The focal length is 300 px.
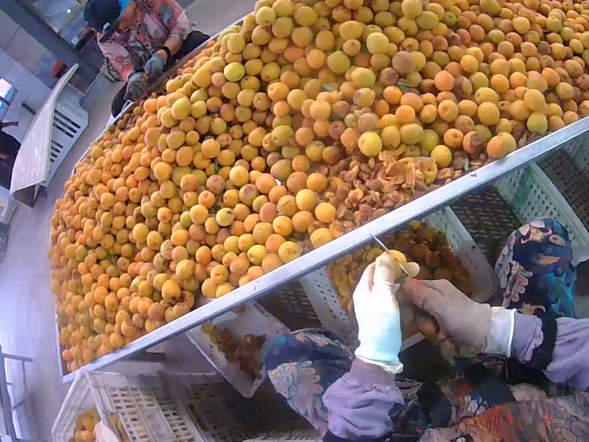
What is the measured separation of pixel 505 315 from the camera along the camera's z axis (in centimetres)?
27.4

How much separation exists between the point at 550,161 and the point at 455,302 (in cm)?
80.9

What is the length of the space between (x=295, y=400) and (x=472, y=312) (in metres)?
0.29

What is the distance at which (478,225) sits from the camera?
79.6cm

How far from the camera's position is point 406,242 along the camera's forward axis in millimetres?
761

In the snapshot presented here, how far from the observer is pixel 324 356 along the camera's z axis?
1.400 ft

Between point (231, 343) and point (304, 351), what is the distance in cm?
63.0

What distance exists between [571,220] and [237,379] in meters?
1.05

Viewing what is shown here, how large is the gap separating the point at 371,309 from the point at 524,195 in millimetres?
638

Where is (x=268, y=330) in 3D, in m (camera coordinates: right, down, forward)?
(-0.090, 0.343, 0.915)

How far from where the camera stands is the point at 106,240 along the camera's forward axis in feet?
2.44

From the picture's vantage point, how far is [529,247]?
0.33 meters

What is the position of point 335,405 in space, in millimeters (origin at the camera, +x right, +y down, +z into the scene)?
(42, 214, 304)

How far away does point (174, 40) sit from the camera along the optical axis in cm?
105.0

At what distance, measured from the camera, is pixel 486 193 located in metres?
0.80

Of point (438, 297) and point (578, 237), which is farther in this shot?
point (578, 237)

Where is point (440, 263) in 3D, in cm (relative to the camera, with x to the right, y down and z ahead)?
(35.5, 10.2, 67.5)

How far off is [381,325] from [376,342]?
2.2 centimetres

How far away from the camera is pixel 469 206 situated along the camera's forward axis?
823 mm
